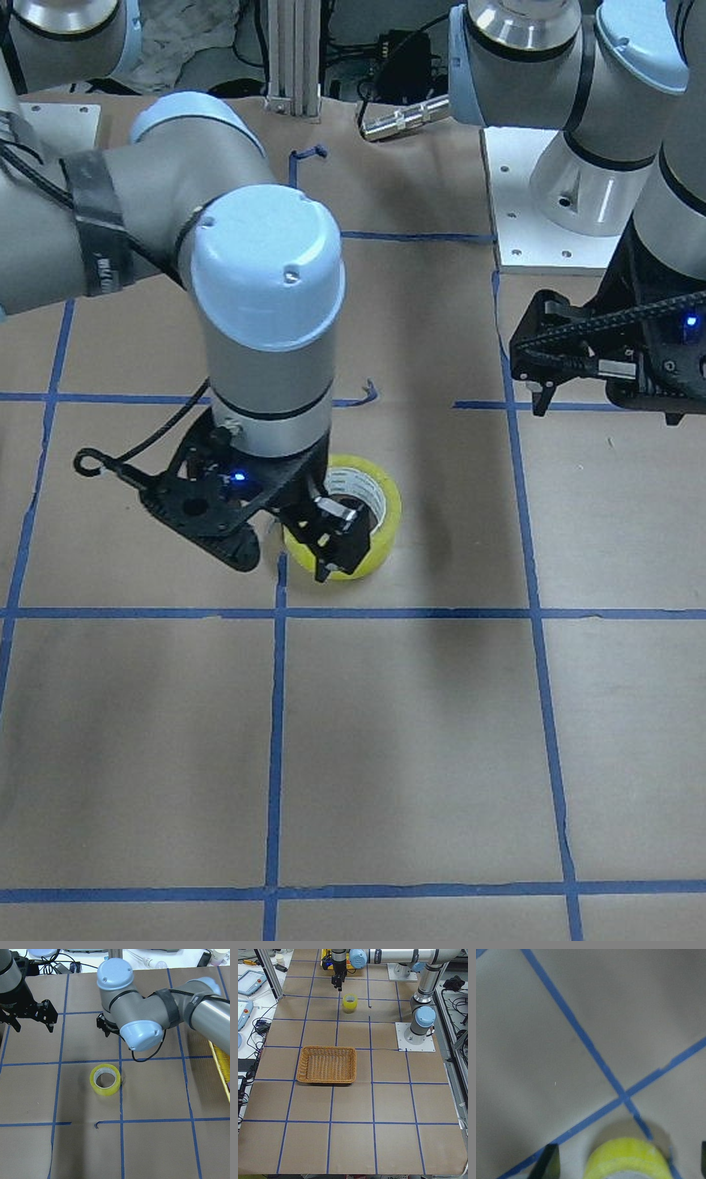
Measured from the camera, the tape near x=628, y=1158 is 250 millimetres away.
According to the wrist camera, the tape near x=628, y=1158 sits relative to the claw's center line at 53 millimetres down.
